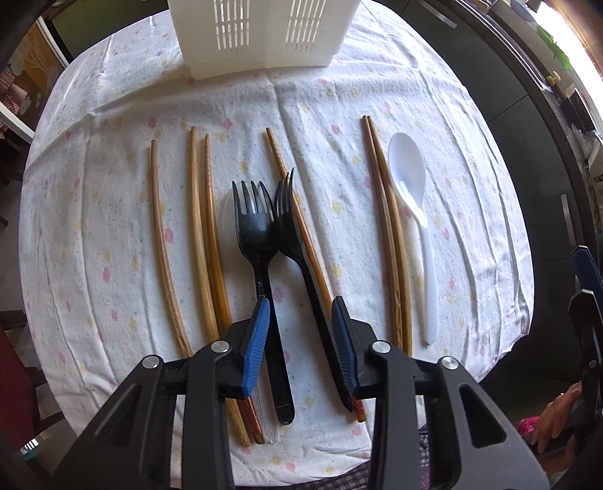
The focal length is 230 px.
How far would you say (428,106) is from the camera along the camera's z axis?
185 mm

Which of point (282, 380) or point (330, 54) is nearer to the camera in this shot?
point (282, 380)

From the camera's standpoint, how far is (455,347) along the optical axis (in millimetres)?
156

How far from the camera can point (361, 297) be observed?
0.148 meters

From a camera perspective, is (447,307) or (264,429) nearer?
(264,429)

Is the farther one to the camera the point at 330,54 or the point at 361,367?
the point at 330,54

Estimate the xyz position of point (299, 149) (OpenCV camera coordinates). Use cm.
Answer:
(0.0, -6.8, 15.3)

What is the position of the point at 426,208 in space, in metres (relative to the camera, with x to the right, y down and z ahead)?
(0.102, -0.031, 0.166)

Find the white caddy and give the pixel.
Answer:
[255,34]

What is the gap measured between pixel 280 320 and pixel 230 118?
148 mm

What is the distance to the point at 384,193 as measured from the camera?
6.18 inches

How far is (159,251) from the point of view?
5.10 inches

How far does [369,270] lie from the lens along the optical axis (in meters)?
0.152

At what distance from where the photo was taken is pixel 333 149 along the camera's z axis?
15.9 cm

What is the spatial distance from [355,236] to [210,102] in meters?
0.151

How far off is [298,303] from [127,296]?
118 millimetres

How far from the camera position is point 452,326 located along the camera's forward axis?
0.158 meters
